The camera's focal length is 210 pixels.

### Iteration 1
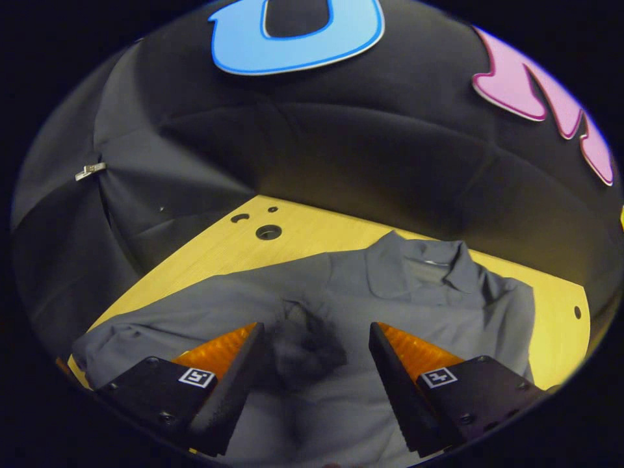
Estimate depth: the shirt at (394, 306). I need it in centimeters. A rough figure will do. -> 26
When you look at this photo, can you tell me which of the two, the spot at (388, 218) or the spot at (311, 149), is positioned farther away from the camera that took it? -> spot at (388, 218)
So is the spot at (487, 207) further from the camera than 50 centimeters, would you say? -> No
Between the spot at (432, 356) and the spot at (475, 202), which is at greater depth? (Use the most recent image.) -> spot at (475, 202)

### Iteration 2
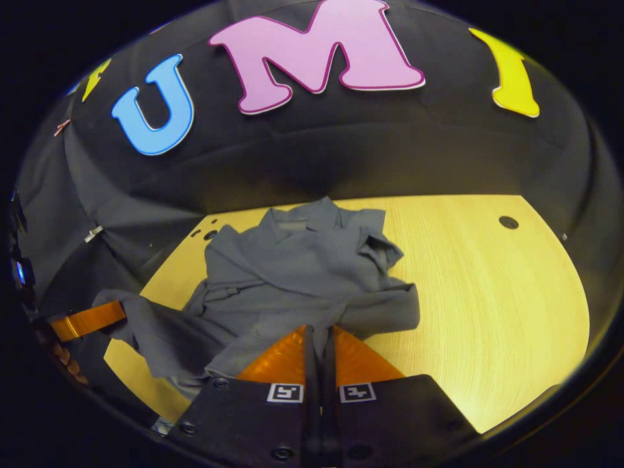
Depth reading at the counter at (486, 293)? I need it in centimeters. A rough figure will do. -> 24
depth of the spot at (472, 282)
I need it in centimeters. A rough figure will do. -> 28
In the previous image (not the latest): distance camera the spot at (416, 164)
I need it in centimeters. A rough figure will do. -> 28
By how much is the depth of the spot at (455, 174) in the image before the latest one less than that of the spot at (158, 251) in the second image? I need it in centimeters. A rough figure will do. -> 53
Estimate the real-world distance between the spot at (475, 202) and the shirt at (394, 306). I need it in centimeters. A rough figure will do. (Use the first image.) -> 24
